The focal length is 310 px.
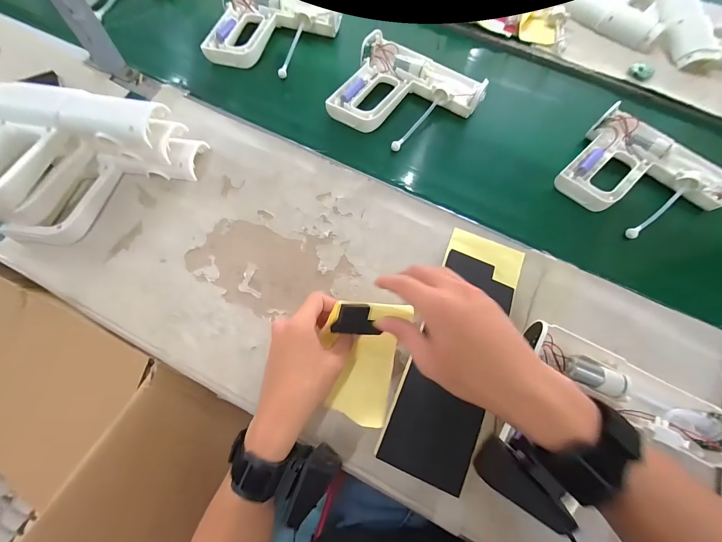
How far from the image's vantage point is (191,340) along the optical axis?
364 millimetres

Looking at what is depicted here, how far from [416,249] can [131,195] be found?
397mm

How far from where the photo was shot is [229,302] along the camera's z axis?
15.21 inches

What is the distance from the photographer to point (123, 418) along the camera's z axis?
1.108 ft

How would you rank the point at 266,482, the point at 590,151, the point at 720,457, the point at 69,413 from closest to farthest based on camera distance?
the point at 266,482 < the point at 720,457 < the point at 69,413 < the point at 590,151

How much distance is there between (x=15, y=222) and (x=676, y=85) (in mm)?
1056

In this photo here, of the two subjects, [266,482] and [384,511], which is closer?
[266,482]

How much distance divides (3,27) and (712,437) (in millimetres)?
1173

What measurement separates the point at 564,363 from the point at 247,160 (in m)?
0.485

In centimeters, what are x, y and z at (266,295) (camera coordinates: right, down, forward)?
(-11.8, 3.0, 39.0)

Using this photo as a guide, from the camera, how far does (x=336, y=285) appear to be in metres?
0.398

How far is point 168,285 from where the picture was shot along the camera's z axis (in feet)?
1.277

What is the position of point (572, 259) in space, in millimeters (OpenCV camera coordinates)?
(326, -18, 479)

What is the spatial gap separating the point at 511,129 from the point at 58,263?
2.246 feet

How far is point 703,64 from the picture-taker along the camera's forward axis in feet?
1.880

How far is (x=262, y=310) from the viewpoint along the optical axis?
38.3 centimetres

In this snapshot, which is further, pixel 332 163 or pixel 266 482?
pixel 332 163

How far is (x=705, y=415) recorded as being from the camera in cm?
32.7

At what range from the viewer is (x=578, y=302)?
1.280 feet

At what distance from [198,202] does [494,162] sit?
0.448 m

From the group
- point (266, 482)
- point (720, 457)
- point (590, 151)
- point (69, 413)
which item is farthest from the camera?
point (590, 151)

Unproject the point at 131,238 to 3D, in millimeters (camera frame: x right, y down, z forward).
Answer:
(-301, -43, 407)

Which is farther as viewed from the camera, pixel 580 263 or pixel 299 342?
pixel 580 263
